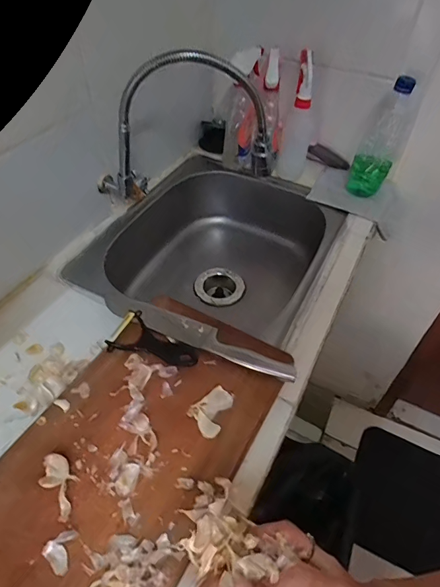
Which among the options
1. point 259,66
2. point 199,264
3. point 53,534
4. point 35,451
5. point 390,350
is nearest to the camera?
point 53,534

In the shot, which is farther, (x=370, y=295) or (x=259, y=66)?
(x=370, y=295)

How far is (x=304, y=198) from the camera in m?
0.83

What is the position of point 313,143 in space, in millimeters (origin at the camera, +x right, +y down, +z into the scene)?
(208, -335, 876)

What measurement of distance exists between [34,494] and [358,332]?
112.0cm

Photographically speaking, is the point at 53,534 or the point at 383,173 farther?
the point at 383,173

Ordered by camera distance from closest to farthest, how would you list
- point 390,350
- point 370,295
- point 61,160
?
point 61,160 < point 370,295 < point 390,350

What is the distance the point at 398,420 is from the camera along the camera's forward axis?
149.7 centimetres

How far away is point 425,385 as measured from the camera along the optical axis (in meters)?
1.53

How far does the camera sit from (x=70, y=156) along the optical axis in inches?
27.76

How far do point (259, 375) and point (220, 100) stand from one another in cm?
68.8

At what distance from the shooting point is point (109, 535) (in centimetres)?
37.8

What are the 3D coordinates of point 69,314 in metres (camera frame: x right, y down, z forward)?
(-0.226, 0.031, 0.591)

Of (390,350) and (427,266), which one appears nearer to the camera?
(427,266)

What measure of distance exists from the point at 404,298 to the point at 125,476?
995 mm

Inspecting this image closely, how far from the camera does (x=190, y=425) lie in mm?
454

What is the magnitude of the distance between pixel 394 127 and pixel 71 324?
0.71 meters

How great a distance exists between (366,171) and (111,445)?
678mm

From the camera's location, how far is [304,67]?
0.74m

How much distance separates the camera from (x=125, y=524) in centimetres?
38.4

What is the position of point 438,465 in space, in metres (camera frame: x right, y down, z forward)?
(0.766, 0.604, 1.380)

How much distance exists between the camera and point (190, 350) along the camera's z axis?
0.52m

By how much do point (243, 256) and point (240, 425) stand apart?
0.56 meters
